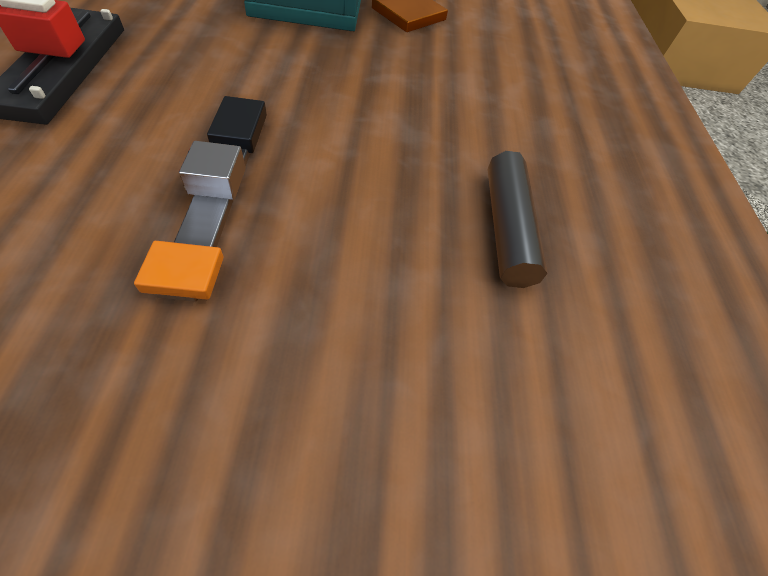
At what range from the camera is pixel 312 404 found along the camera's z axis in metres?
0.272

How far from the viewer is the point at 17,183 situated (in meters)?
0.345

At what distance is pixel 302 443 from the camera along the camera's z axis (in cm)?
25.8

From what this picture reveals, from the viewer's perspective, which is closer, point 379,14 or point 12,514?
point 12,514

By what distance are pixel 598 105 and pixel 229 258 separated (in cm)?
46.8

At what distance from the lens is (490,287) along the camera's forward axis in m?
0.338

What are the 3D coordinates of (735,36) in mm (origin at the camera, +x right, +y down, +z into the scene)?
(1688, -1208, 1980)

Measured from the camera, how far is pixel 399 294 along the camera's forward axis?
325 millimetres

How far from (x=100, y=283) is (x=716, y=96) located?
2898 mm

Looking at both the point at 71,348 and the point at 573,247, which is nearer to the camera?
the point at 71,348

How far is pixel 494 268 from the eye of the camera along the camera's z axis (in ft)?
1.147

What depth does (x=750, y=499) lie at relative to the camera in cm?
26.9

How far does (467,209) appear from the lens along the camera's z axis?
1.260 feet

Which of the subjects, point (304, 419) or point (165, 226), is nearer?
point (304, 419)

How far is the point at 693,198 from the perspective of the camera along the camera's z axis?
0.427 meters

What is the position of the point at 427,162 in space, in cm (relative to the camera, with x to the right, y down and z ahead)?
(4.4, -12.6, 41.4)

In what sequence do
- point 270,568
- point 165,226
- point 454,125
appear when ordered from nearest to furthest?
point 270,568 → point 165,226 → point 454,125

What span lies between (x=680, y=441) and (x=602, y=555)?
101 millimetres

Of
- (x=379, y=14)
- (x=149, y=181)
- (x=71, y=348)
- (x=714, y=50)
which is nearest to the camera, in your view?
(x=71, y=348)

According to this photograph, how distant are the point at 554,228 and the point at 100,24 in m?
0.529

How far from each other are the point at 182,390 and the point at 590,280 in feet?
1.076

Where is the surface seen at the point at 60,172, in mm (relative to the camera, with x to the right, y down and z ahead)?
(-279, -100, 356)

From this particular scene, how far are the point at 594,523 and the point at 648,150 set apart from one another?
40.4 centimetres
